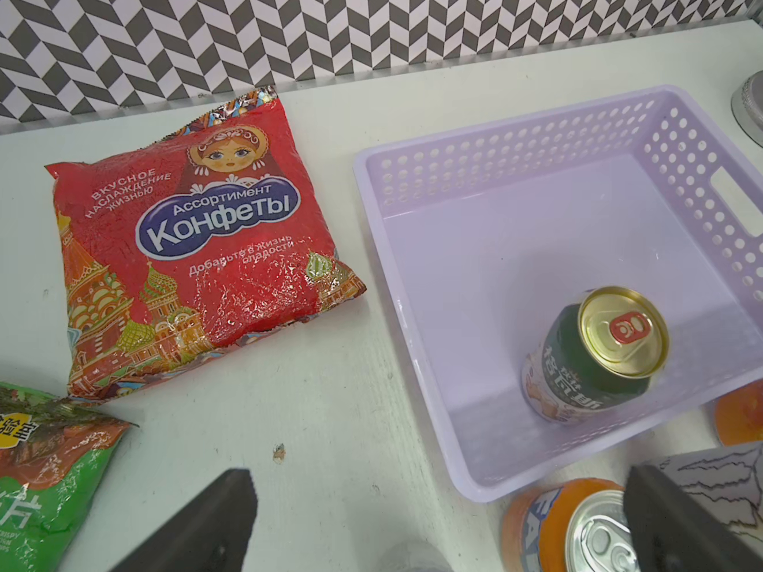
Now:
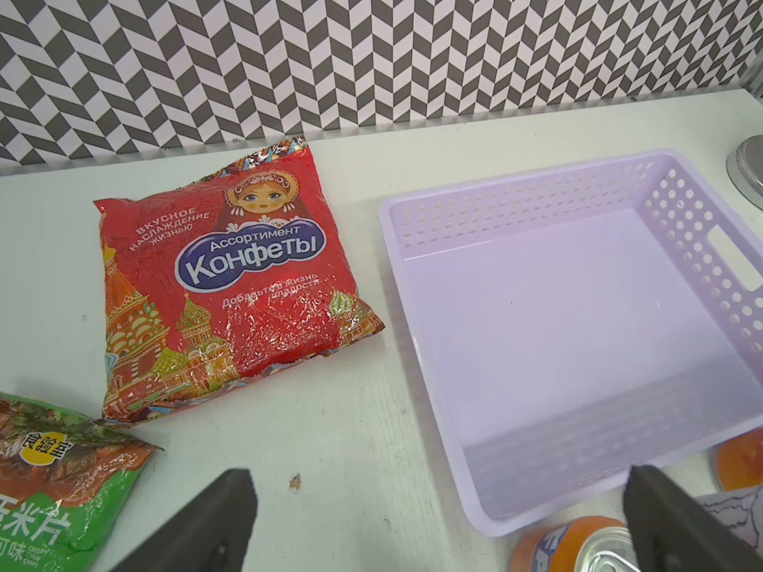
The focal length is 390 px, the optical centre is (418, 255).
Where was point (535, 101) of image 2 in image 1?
[527, 40]
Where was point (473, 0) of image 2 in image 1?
out of view
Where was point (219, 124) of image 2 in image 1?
[181, 77]
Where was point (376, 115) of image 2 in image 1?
[353, 61]
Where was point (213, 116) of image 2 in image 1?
[173, 68]
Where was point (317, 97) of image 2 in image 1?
[286, 43]
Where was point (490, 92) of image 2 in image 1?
[477, 32]
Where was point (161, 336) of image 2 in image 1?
[125, 308]
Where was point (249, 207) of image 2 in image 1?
[214, 166]
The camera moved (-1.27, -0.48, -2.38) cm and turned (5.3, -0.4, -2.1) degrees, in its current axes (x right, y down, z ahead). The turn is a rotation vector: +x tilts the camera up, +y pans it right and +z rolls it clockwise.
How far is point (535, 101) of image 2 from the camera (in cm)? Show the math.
Same point in image 1: (527, 40)
Lens distortion: small, but non-square pixels can throw off triangulation
Depth by eye ≈ 60.2 cm
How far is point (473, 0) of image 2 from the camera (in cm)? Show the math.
Same point in image 1: out of view, so can't triangulate
Depth by eye ≈ 46.6 cm
